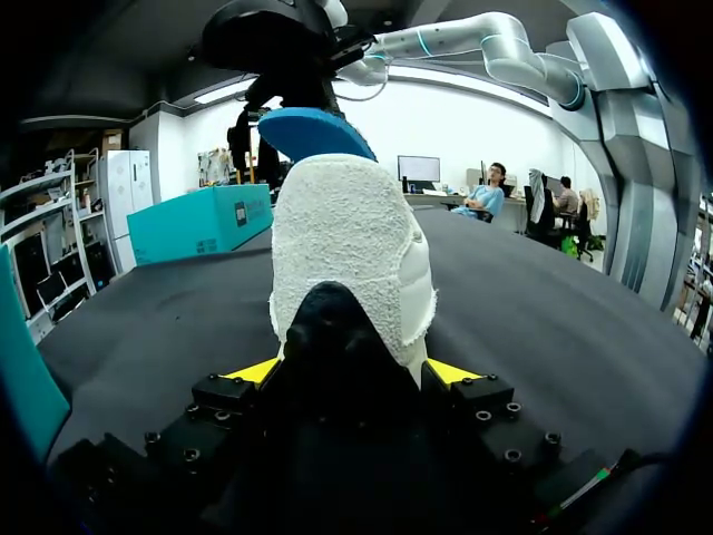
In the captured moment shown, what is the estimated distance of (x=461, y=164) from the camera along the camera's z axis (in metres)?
2.960

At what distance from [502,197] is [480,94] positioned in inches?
85.38

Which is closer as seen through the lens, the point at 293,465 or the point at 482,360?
the point at 293,465

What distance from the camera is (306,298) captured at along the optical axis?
7.7cm

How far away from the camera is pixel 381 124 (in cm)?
275.6

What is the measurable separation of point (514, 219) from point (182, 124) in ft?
18.944

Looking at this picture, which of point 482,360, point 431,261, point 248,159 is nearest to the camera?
point 482,360

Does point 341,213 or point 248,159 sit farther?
point 248,159

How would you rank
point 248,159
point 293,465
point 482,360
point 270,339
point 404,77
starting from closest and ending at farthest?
point 293,465 < point 482,360 < point 270,339 < point 248,159 < point 404,77

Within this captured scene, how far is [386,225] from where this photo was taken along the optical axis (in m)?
0.078

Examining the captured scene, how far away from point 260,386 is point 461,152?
3.745m

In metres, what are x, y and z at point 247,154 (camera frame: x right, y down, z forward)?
(-1.106, -1.235, 2.035)

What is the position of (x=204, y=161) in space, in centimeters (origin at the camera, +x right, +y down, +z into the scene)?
(-229.5, -172.0, 275.9)

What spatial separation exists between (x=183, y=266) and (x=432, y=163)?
3.262 meters

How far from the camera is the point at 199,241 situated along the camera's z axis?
1.313 feet

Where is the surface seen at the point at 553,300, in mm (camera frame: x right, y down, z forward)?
(211, 28, 183)

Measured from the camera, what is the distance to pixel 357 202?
77 millimetres

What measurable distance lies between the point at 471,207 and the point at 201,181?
3718 mm

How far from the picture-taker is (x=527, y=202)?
2.174 m

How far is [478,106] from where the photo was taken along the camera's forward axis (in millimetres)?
2612

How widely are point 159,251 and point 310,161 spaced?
0.535 meters

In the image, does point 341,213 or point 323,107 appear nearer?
point 341,213

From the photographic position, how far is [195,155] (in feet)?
8.872
